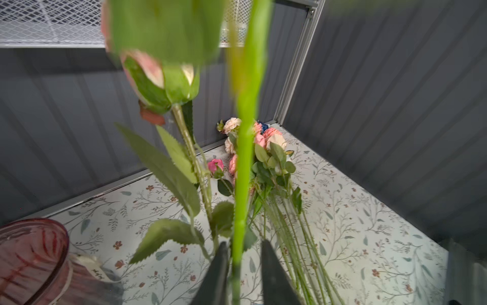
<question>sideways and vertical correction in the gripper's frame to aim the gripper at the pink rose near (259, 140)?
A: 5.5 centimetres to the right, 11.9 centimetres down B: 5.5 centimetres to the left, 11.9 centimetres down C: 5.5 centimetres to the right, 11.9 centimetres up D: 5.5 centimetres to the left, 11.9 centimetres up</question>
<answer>A</answer>
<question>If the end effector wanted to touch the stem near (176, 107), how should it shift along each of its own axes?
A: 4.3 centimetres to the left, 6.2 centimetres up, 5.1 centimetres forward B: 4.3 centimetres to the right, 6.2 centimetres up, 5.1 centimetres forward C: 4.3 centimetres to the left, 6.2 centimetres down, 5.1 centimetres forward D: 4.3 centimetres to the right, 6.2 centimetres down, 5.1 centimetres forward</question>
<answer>A</answer>
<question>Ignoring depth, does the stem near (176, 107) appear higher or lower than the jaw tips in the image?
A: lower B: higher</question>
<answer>B</answer>
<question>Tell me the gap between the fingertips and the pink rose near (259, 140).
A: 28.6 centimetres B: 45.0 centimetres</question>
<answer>B</answer>
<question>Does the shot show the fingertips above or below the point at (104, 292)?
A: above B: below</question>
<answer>A</answer>
